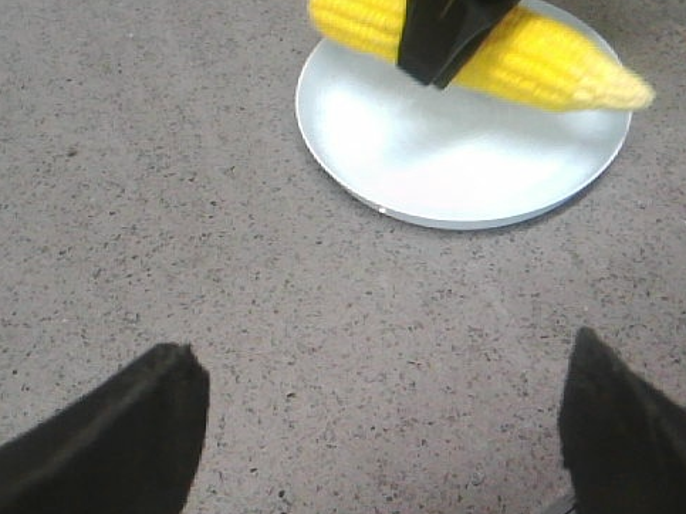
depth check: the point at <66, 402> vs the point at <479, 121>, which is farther point at <479, 121>
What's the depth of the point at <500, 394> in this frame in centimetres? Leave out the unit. 30.0
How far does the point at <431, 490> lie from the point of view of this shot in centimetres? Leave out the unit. 28.1
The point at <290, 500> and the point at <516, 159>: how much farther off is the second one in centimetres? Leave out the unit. 8.2
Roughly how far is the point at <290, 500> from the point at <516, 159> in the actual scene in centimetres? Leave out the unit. 20.4
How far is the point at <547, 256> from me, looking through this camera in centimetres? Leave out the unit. 33.6
